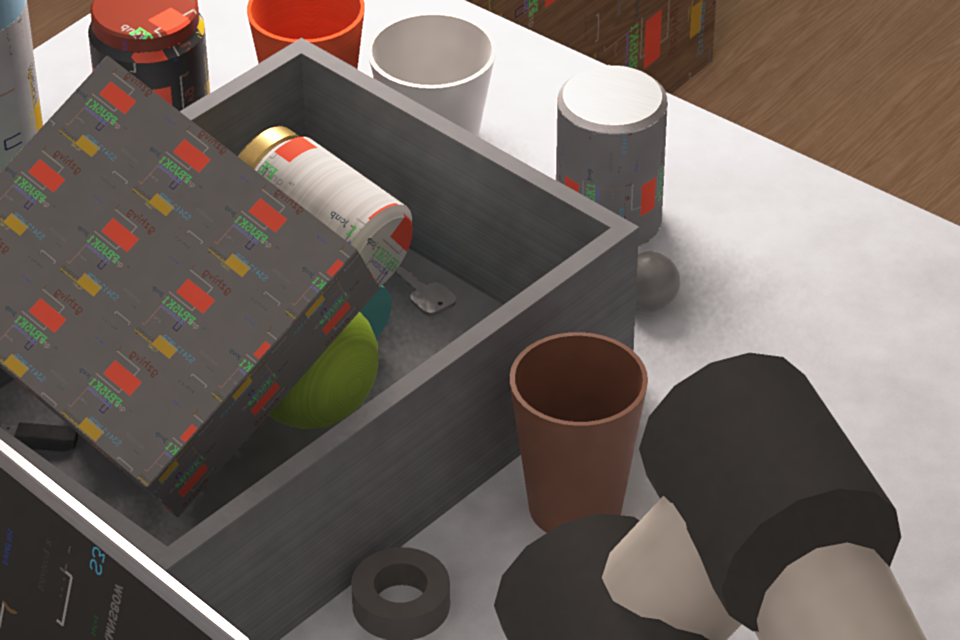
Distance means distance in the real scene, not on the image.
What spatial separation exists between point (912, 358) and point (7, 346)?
0.596m

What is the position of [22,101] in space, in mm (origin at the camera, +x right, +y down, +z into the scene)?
(-310, -148, 1910)

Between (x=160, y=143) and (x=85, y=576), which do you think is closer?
(x=85, y=576)

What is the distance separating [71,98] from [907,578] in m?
0.579

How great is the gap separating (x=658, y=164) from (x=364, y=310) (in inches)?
9.16

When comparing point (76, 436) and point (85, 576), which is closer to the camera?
point (85, 576)

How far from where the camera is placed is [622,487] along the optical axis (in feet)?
5.607

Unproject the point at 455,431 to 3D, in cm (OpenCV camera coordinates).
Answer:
(-1.5, 6.7, 170.7)

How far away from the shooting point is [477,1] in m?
3.102

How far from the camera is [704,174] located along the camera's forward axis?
199.4cm

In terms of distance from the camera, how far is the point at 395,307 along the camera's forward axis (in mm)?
1883

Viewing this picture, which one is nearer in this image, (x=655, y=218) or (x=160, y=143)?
(x=160, y=143)

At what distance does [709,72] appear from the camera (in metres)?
3.607

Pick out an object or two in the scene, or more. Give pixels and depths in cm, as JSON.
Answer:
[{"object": "can", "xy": [614, 142], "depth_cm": 186.1}]

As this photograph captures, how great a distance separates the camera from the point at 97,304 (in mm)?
1639

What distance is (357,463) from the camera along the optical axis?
1.639 m

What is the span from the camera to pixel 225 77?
2.083 m

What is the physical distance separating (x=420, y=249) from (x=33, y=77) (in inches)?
11.35
